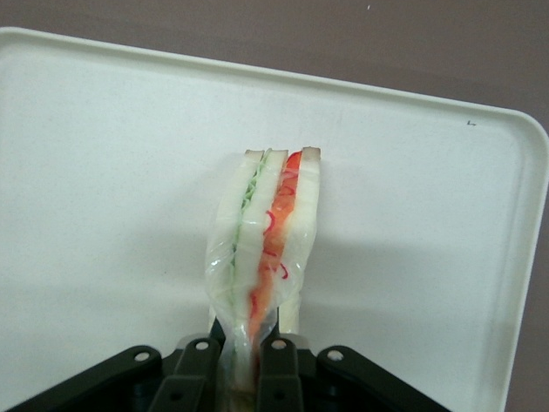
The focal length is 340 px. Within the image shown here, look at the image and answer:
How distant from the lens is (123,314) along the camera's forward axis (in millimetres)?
224

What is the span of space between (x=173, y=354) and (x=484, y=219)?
0.722 feet

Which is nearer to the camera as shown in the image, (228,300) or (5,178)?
(228,300)

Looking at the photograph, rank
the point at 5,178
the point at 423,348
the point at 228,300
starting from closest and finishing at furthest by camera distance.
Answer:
the point at 228,300 → the point at 5,178 → the point at 423,348

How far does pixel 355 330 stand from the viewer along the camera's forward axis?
0.233 m

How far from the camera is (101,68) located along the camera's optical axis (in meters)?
0.213

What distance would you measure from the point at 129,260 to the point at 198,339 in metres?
0.122

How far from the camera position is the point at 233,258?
0.139 metres

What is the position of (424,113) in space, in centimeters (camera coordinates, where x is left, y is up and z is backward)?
(-10.2, 6.3, -22.8)

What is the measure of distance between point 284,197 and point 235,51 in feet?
0.387

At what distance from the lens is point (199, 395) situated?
86 millimetres

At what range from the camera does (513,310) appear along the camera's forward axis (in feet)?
0.774

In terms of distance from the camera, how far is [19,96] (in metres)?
0.211

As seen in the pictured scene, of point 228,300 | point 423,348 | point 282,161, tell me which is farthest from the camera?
point 423,348

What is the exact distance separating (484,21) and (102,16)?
0.827ft

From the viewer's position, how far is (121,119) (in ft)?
0.710

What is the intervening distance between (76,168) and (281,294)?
164mm

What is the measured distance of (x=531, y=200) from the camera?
234 mm

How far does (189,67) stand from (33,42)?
0.313 ft

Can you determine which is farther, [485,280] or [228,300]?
[485,280]

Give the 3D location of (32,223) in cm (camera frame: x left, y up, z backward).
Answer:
(15.5, -1.1, -21.6)

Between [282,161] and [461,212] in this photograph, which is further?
[461,212]

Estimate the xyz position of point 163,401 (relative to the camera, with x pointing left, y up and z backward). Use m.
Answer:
(0.028, -0.049, -0.083)
